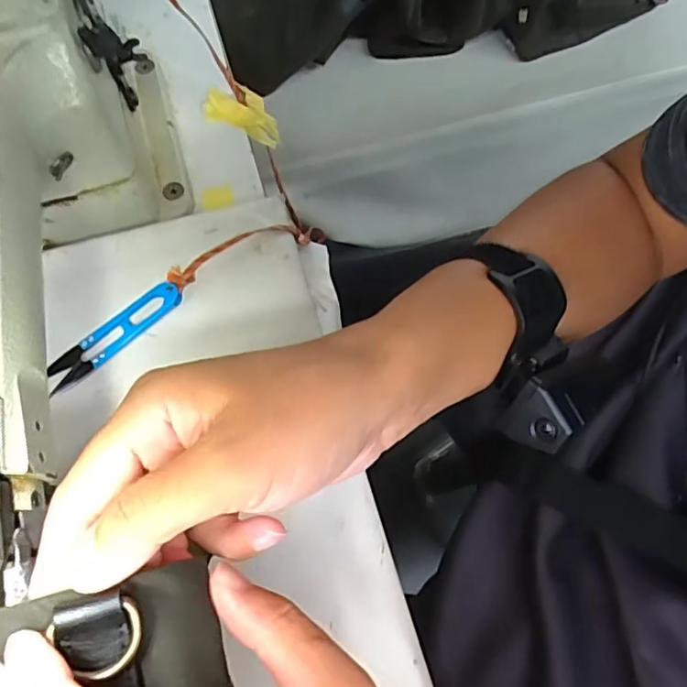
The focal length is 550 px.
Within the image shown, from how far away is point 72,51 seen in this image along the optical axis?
27.7 centimetres

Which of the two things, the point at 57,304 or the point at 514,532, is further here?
the point at 514,532

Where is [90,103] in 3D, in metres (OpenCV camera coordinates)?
(-0.134, -0.127, 0.292)

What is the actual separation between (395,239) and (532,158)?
0.757 ft

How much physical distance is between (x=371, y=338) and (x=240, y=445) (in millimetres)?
69

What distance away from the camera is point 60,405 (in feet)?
1.105

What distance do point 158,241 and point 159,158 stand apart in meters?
0.076

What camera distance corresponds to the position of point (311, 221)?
0.773 meters

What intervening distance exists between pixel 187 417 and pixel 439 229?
78.2 cm

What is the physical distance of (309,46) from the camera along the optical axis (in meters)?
0.646

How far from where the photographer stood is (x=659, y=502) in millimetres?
386

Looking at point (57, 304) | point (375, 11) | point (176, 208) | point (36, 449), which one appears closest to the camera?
point (36, 449)

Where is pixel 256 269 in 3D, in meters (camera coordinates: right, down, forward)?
(-0.057, -0.048, 0.364)

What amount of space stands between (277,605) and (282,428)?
67 millimetres

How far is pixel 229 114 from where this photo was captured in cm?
43.1

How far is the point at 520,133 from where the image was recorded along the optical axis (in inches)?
28.69

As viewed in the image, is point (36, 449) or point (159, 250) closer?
point (36, 449)

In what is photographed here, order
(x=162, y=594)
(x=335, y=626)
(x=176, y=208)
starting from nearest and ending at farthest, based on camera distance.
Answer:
1. (x=162, y=594)
2. (x=335, y=626)
3. (x=176, y=208)

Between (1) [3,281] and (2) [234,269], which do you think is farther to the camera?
(2) [234,269]

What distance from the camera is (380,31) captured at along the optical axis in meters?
0.640

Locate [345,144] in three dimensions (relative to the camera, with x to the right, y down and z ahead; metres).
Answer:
(0.003, -0.239, 0.662)

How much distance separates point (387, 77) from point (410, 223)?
22.2cm

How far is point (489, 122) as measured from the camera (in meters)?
0.692
